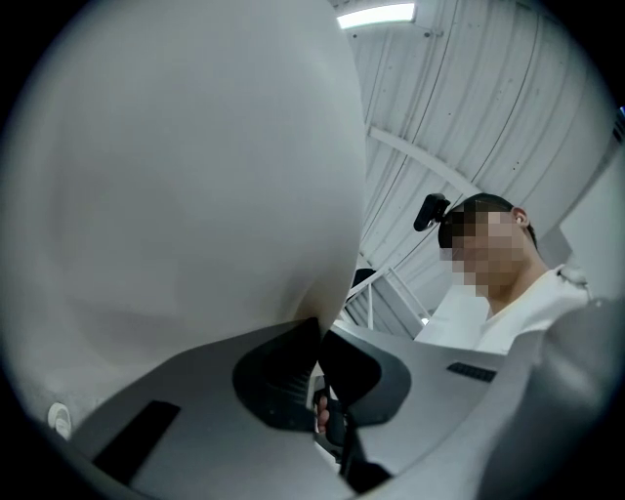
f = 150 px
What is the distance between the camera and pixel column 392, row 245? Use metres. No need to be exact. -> 1.90
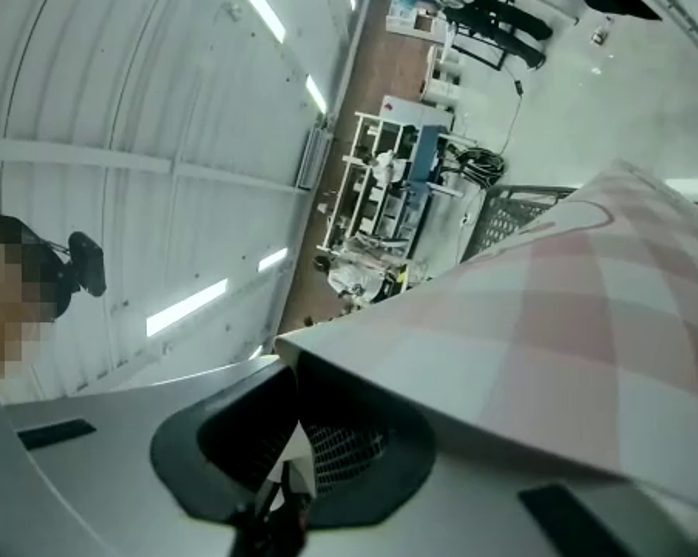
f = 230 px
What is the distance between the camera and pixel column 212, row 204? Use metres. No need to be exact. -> 2.11
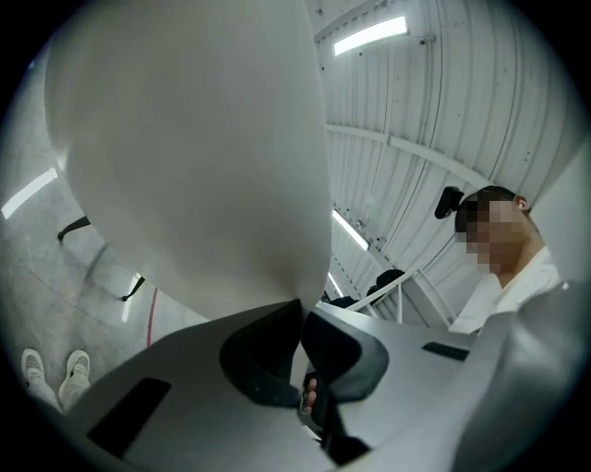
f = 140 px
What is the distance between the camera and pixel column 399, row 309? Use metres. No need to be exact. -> 0.58
